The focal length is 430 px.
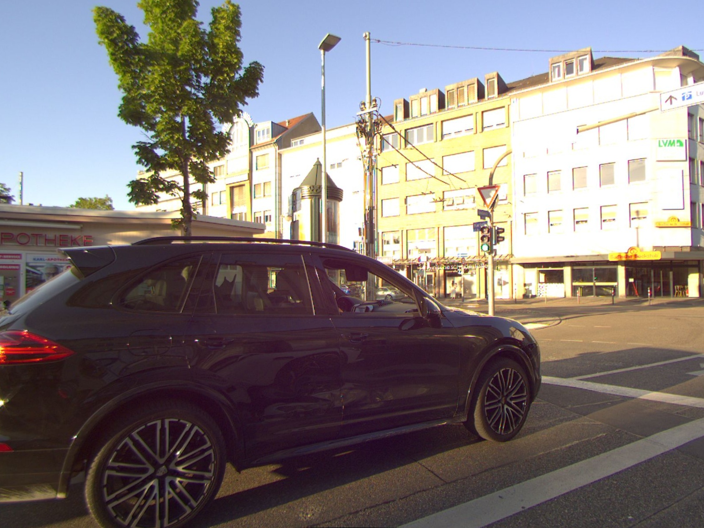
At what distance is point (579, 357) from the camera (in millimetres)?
7780

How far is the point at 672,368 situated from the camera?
22.3 feet

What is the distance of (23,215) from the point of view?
15.4 m

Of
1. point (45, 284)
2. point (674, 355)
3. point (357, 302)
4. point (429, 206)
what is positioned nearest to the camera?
point (45, 284)

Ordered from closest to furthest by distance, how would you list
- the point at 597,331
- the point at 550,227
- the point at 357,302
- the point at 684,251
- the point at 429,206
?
the point at 357,302
the point at 597,331
the point at 684,251
the point at 550,227
the point at 429,206

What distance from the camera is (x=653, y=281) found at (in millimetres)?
35484

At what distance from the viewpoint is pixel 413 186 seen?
41.4 meters

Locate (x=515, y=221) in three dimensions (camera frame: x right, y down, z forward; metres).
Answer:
(13.55, -3.36, 35.97)

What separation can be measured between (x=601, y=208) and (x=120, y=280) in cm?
3642

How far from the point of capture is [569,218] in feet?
111

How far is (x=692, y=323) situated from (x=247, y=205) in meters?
47.3

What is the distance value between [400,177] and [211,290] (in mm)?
40572

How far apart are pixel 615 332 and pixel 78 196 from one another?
283ft

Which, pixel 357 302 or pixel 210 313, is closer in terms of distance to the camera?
pixel 210 313

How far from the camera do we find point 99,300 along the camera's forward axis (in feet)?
7.92

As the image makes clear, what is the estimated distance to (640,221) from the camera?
3126 cm

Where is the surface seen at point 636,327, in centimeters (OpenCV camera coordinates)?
(795, 170, 1215)

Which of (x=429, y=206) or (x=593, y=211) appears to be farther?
(x=429, y=206)

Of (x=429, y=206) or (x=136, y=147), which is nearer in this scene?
(x=136, y=147)

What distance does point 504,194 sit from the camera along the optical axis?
36675mm

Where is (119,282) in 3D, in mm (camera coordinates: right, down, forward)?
(-1333, 100, 2465)

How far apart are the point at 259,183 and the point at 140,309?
5194 cm

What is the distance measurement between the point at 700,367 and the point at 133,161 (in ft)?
35.7
